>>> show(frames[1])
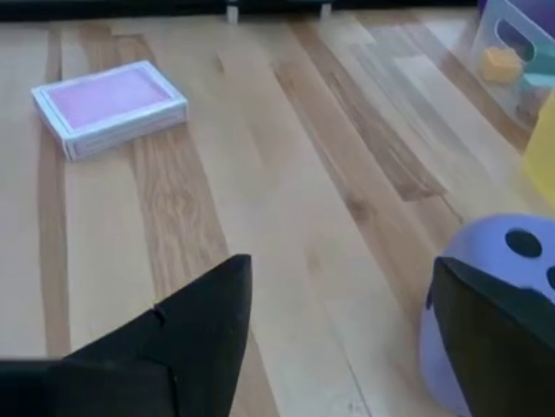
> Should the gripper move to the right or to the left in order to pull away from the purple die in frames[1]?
Left.
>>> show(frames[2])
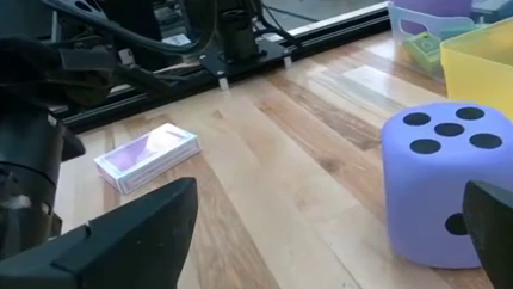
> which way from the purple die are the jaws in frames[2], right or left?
Left.
